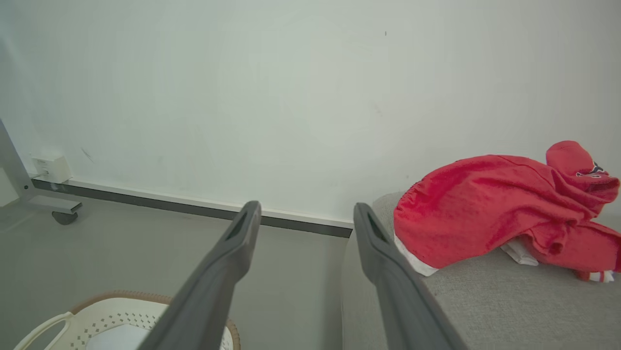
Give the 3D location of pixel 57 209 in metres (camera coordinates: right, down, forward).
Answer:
(-0.773, 0.048, 0.683)

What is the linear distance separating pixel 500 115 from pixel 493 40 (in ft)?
0.581

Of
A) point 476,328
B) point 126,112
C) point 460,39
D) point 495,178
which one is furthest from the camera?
point 126,112

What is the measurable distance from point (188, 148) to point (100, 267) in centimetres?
40.6

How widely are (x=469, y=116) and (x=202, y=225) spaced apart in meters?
0.855

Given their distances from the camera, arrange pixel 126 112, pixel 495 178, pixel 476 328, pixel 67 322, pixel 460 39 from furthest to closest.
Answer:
pixel 126 112 → pixel 460 39 → pixel 67 322 → pixel 495 178 → pixel 476 328

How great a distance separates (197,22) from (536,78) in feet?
2.642

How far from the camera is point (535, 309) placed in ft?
0.728

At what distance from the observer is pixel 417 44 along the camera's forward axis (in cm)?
51.6

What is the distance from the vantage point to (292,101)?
24.09 inches

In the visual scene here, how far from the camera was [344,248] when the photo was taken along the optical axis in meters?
0.779

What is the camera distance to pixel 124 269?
0.625 meters

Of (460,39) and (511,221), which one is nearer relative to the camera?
(511,221)

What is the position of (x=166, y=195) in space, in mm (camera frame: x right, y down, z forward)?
(-498, 6, 809)

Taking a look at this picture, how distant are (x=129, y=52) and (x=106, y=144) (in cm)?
31.7

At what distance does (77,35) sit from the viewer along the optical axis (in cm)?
57.5

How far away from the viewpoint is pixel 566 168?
272 mm

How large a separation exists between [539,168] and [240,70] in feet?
2.012

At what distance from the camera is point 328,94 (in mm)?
592

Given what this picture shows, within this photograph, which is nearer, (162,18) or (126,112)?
(162,18)

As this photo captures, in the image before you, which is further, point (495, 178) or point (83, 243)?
point (83, 243)

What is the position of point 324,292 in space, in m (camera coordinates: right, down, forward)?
(0.038, 0.265, 0.634)

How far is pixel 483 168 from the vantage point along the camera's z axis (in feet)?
0.927
